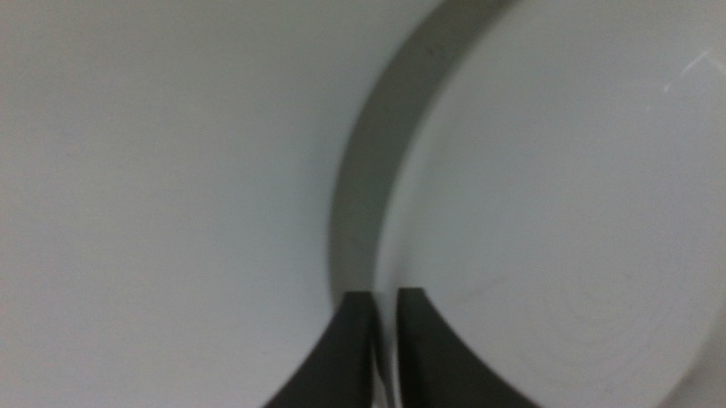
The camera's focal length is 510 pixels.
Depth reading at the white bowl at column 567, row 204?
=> 165 millimetres
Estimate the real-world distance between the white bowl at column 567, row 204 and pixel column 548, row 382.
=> 64 millimetres
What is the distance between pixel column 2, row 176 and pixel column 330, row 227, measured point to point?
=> 98 millimetres
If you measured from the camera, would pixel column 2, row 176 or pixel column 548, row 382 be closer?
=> Pixel column 2, row 176
